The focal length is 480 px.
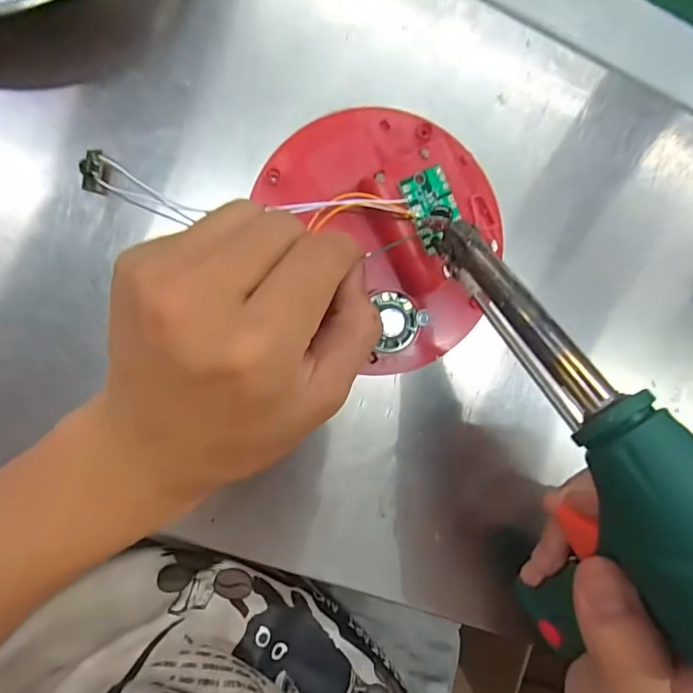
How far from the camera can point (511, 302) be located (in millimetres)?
166

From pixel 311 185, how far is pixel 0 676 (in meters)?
0.30

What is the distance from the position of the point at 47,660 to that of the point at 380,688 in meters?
0.20

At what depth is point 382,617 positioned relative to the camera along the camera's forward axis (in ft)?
1.18

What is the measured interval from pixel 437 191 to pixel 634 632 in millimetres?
178

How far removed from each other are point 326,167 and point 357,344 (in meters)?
0.09

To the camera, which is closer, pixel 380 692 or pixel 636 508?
pixel 636 508

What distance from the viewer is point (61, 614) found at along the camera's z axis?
0.876ft

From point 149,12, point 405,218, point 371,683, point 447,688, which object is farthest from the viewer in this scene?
point 447,688

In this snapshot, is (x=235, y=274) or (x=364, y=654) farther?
(x=364, y=654)

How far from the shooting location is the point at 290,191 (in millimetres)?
219

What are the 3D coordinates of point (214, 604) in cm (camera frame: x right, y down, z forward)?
(-8.2, 16.1, 29.5)

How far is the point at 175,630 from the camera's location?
0.28 meters

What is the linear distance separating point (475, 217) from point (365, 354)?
0.09m

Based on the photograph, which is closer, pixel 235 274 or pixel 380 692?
pixel 235 274

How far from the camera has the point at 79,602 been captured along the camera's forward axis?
271 mm

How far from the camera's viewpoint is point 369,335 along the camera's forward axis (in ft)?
0.60

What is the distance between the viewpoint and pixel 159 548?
294 millimetres

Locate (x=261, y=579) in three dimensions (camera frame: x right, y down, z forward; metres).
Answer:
(-0.054, 0.147, 0.301)

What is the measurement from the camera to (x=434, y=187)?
0.696 feet

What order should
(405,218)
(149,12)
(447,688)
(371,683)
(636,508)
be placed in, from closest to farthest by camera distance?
1. (636,508)
2. (405,218)
3. (149,12)
4. (371,683)
5. (447,688)

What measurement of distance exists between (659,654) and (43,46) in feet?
1.18

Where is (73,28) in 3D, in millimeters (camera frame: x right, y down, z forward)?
(-139, -162, 241)
